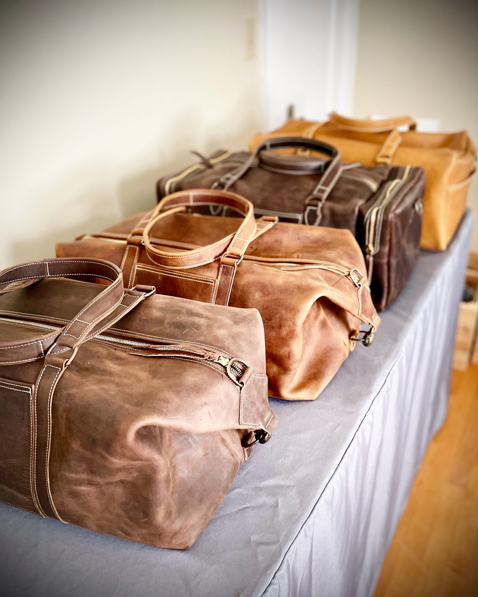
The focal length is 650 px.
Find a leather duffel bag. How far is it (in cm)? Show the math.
Position in the image: (252, 278)
Endpoints: (58, 244), (372, 335)
Apparent size = sqrt((372 - 58)^2 + (335 - 244)^2) = 327 px
True size ≈ 47.0 cm
Depth = focal length * true size / apparent size = 650 * 47.0 / 327 = 93.4 cm
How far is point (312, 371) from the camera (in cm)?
92.8
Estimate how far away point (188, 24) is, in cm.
133.9
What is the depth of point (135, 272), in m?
0.95
